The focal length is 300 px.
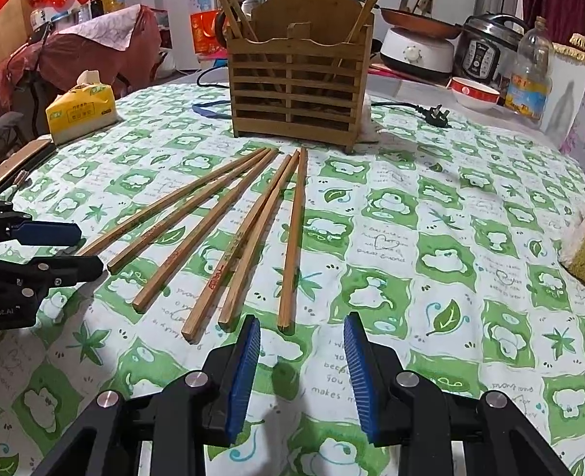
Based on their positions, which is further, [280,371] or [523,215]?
[523,215]

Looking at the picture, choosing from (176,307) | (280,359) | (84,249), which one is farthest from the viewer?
(84,249)

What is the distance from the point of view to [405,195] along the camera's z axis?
241 mm

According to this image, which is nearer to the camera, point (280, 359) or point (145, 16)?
point (280, 359)

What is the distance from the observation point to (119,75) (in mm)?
1491

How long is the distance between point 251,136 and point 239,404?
12.07 inches

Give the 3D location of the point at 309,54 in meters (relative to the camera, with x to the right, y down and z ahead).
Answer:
(0.015, -0.178, 0.253)

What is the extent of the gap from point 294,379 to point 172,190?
0.633ft

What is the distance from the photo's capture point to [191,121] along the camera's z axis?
37.6 centimetres

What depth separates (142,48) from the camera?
4.942 feet

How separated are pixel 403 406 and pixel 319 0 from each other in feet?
1.185

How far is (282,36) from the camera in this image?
0.953ft

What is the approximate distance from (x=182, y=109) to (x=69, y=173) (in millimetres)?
207

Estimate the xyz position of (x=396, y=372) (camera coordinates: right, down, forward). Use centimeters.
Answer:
(3.1, 4.0, 8.0)

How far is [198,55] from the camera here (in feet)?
5.896

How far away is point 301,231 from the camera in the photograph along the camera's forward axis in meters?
0.207

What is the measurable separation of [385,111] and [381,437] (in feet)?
1.498

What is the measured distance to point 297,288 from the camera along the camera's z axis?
6.67 inches

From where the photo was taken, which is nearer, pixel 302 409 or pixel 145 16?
pixel 302 409

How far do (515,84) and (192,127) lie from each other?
0.715 metres

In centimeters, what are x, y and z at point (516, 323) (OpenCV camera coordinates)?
(14.0, 5.3, 14.4)

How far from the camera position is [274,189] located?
24.1cm

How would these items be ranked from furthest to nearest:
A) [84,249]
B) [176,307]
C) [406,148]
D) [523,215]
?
1. [406,148]
2. [523,215]
3. [84,249]
4. [176,307]
